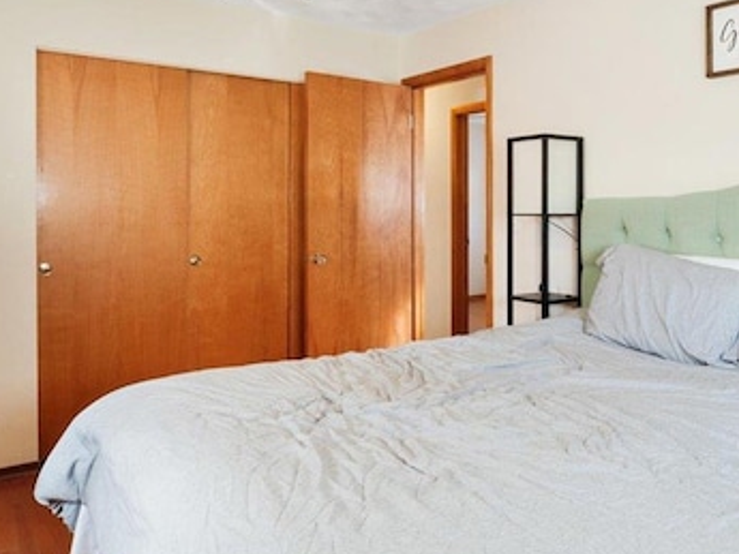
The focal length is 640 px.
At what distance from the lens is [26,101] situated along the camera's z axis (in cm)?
313

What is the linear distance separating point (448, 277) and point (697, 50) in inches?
116

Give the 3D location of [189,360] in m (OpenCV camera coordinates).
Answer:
(-0.95, 0.43, 3.64)

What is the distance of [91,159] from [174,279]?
734mm

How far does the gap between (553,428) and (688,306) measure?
0.94 meters

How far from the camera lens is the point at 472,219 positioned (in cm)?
762

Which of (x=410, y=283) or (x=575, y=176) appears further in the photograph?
(x=410, y=283)

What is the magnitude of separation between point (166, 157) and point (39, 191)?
60 centimetres

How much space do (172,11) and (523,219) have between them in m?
2.16

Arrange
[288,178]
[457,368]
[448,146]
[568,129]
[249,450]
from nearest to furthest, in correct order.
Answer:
[249,450]
[457,368]
[568,129]
[288,178]
[448,146]

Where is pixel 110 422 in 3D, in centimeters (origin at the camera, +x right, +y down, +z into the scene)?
(-60, 33, 162)

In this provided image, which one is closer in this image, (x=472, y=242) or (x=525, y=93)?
(x=525, y=93)

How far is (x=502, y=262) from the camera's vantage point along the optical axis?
11.3ft

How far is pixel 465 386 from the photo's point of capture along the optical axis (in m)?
1.77

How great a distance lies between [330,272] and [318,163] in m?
0.65

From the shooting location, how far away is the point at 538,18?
3.07m

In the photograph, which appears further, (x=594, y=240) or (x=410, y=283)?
(x=410, y=283)

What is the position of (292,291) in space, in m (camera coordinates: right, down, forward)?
(-0.44, 0.08, 3.93)

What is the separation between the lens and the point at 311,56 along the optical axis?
3.82m

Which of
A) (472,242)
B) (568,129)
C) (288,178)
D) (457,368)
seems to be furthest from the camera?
(472,242)

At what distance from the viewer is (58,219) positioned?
328cm

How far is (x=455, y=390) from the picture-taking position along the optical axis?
172 centimetres

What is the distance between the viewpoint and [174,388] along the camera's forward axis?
1741 mm
